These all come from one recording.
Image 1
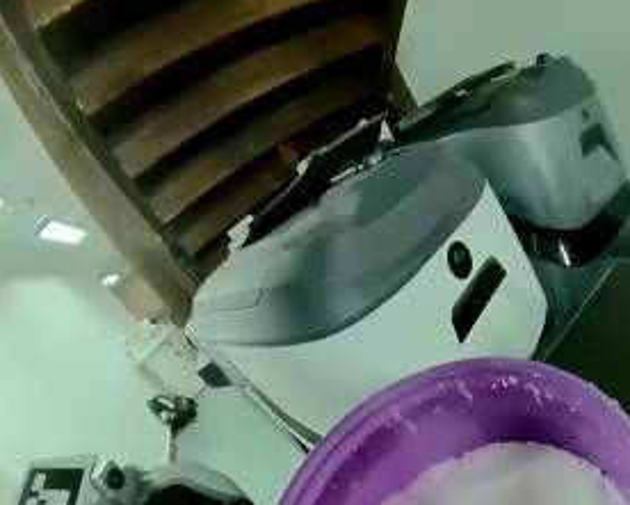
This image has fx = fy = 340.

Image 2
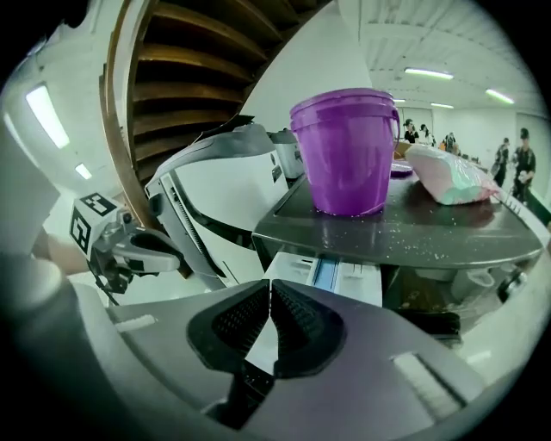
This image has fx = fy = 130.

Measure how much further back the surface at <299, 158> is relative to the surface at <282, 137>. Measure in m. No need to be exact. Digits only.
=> 0.21
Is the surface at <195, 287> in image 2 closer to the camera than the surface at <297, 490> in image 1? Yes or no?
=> No
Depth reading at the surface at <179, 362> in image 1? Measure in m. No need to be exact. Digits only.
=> 3.67
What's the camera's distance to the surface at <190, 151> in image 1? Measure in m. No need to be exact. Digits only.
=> 1.39
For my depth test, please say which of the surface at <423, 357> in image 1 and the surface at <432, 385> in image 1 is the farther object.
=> surface at <423, 357> in image 1
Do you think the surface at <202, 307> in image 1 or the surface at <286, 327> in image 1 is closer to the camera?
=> surface at <286, 327> in image 1
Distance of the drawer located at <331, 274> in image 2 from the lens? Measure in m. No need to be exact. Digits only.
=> 0.16
